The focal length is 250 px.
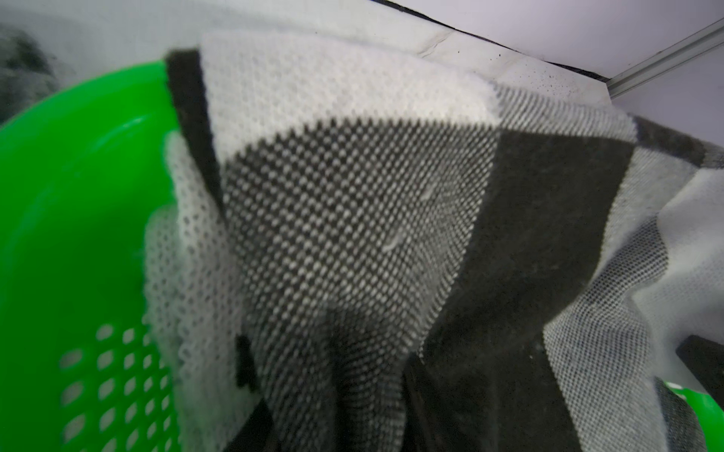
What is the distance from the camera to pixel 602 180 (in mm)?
93

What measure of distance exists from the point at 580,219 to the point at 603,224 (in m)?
0.017

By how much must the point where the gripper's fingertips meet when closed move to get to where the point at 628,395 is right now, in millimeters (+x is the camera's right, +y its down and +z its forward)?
(130, 28, 26)

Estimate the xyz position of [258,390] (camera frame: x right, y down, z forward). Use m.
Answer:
(-0.028, 0.044, 0.070)

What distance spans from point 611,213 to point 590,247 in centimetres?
1.5

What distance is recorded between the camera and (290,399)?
57 millimetres

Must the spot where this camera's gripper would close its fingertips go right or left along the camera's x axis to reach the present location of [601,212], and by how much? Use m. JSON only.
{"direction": "right", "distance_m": 0.097}

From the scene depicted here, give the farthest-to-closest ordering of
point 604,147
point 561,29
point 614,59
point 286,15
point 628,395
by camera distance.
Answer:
point 614,59, point 561,29, point 286,15, point 628,395, point 604,147

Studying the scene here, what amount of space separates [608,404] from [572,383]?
1.7cm

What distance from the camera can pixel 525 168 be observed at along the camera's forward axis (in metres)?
0.076

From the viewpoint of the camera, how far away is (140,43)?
0.496 feet

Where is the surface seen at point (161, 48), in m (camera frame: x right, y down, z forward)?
(-0.122, -0.100, 0.156)

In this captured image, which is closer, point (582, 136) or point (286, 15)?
point (582, 136)

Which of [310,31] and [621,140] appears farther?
[310,31]

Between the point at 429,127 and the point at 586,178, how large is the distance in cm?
7.1

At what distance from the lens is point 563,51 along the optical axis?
36.1cm

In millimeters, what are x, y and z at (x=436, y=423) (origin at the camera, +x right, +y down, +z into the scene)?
(19, 45, 61)

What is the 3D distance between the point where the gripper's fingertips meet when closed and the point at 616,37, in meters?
0.544

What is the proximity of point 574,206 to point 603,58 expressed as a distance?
49.9 centimetres

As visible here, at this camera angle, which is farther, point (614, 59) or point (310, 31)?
point (614, 59)

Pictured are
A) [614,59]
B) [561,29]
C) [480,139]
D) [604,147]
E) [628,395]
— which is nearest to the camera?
[480,139]

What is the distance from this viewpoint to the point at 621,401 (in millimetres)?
121

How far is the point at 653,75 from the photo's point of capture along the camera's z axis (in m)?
0.437

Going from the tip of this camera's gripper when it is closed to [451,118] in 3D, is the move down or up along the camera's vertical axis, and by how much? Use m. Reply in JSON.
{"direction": "up", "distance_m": 0.074}

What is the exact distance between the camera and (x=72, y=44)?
0.137m

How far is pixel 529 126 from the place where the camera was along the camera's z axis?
0.071 meters

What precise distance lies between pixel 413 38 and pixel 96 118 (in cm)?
27.1
